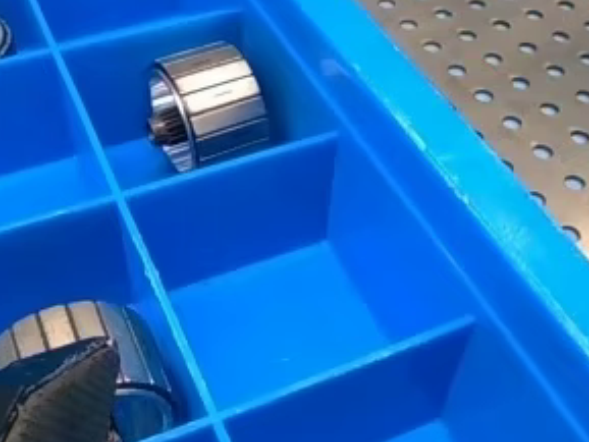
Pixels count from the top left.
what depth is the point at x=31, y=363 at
About 8.9 cm
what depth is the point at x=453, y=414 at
About 16.3 cm
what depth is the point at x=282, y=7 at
About 19.5 cm
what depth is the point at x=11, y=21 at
About 23.6 cm
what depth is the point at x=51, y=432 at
About 8.1 cm
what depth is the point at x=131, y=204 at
About 17.2 cm
